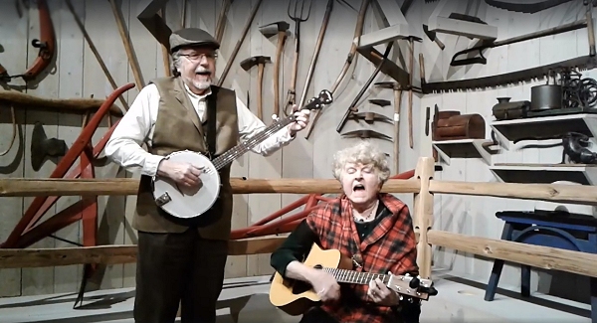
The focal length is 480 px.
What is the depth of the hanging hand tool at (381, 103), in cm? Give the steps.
Opposite edges: (368, 101), (391, 103)
Physical span parallel to the image plane: about 18.2 cm
Span in pixels = sqrt((391 - 368)^2 + (103 - 101)^2) = 23 px
Depth = focal length * physical span / span in pixels = 480 * 18.2 / 23 = 379.8 cm
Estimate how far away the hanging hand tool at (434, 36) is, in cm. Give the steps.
Opposite edges: (422, 24), (444, 49)
Physical span parallel to the image plane: about 26.7 cm
Span in pixels = sqrt((444 - 422)^2 + (49 - 24)^2) = 33 px
Depth = focal length * physical span / span in pixels = 480 * 26.7 / 33 = 388.4 cm
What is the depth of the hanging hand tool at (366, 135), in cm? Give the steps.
Opposite edges: (341, 134), (392, 138)
Physical span parallel to the image plane: about 40.2 cm
Span in pixels = sqrt((392 - 341)^2 + (138 - 134)^2) = 51 px
Depth = focal length * physical span / span in pixels = 480 * 40.2 / 51 = 378.4 cm
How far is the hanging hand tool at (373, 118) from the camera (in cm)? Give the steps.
Opposite edges: (348, 117), (393, 120)
Physical span parallel to the image plane: about 34.9 cm
Span in pixels = sqrt((393 - 348)^2 + (120 - 117)^2) = 45 px
Depth = focal length * physical span / span in pixels = 480 * 34.9 / 45 = 372.3 cm
